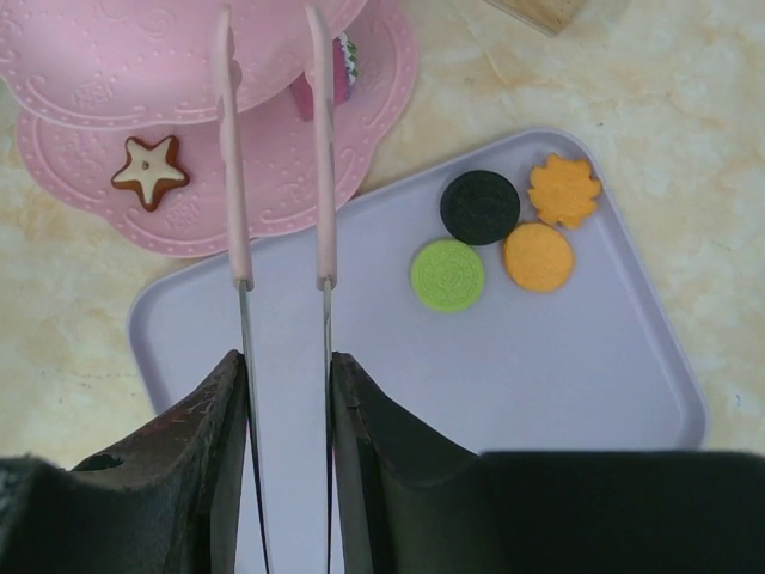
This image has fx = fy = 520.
- Taking the top-left corner as the origin, which would have the minimum y pixel coordinate, the brown star or the orange round at (x=537, y=257)?
- the brown star
- If this photo were rotated 90 degrees counterclockwise, would the tray at (x=518, y=383) end up nearer the bottom or top?
- top
- To start with the rightmost of the two items in the image, which should the arm pick up, the black round at (x=479, y=207) or the brown star?
- the black round
- If a cover slid in from the right edge of the image, would the brown star be hidden after or before the orange leaf?
- after
- Hooking the orange leaf and towing it leftward across the picture would take it which way, toward the centre or away from the centre?
- toward the centre
